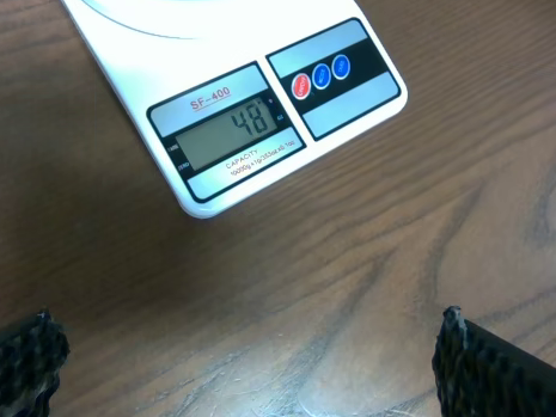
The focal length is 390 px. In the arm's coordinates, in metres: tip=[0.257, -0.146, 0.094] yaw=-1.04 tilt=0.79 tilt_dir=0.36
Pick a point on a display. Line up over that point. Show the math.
Display: at (243, 123)
Where the gripper would land: (216, 335)
Gap right in the image ≈ 0.008 m
Gap up in the image ≈ 0.105 m
Image right, in the arm's axes = (cos(yaw), sin(yaw)) = (cos(-1.04), sin(-1.04)) = (0.506, -0.862)
Image up, in the arm's axes = (-sin(yaw), cos(yaw)) = (0.862, 0.506)
Move = gap right × image right + gap up × image up = 0.008 × (0.506, -0.862) + 0.105 × (0.862, 0.506) = (0.095, 0.046) m
Goal = tip + move = (0.257, -0.146) + (0.095, 0.046) = (0.352, -0.100) m
Length of the move = √(0.095² + 0.046²) = 0.106 m
Lined up before the move (within 0.02 m)? 0.106 ≥ 0.02, so no
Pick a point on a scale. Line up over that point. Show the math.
Scale: at (251, 72)
Where the gripper would land: (216, 335)
Gap right in the image ≈ 0.012 m
Gap up in the image ≈ 0.135 m
Image right, in the arm's axes = (cos(yaw), sin(yaw)) = (cos(-1.04), sin(-1.04)) = (0.506, -0.862)
Image up, in the arm's axes = (-sin(yaw), cos(yaw)) = (0.862, 0.506)
Move = gap right × image right + gap up × image up = 0.012 × (0.506, -0.862) + 0.135 × (0.862, 0.506) = (0.122, 0.058) m
Goal = tip + move = (0.257, -0.146) + (0.122, 0.058) = (0.379, -0.088) m
Length of the move = √(0.122² + 0.058²) = 0.135 m
Lined up before the move (within 0.02 m)? 0.135 ≥ 0.02, so no
